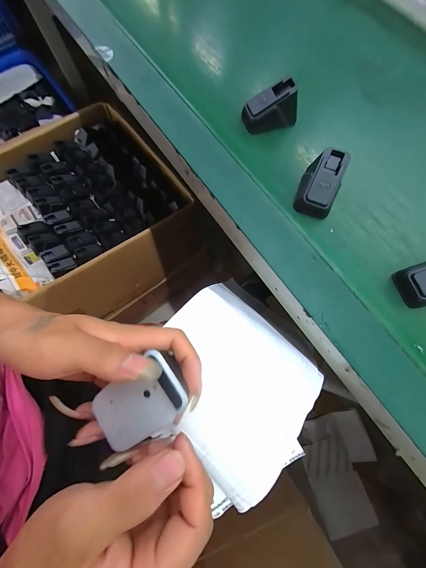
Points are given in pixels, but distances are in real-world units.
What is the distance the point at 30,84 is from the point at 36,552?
4.703 feet

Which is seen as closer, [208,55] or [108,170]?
[108,170]

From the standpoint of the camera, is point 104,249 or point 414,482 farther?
point 414,482

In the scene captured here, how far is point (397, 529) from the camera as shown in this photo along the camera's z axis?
719mm

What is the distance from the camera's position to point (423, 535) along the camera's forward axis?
67.5 centimetres

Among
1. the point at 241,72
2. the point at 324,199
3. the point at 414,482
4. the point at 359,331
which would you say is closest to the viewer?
the point at 359,331

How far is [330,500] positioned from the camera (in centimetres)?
80.4

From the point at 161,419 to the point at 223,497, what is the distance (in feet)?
0.515

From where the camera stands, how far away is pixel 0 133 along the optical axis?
2.922ft

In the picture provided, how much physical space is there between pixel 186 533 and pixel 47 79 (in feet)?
4.833

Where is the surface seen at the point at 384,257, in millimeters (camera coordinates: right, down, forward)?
(191, -29, 251)

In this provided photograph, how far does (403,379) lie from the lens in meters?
0.216

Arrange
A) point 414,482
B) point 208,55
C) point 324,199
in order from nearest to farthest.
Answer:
point 324,199, point 414,482, point 208,55

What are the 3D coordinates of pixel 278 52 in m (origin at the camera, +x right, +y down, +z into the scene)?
(0.291, -1.020, 0.995)

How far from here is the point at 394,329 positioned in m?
0.233

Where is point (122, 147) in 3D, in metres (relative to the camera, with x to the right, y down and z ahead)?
(-0.250, -0.377, 0.625)

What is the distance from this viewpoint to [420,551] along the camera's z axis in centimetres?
66.6

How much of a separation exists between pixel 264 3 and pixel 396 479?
5.503ft

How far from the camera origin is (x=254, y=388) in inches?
10.19

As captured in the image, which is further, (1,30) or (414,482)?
(1,30)

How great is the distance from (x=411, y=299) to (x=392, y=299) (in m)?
0.016

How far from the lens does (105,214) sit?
0.618 metres

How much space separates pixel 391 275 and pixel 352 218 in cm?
7.6
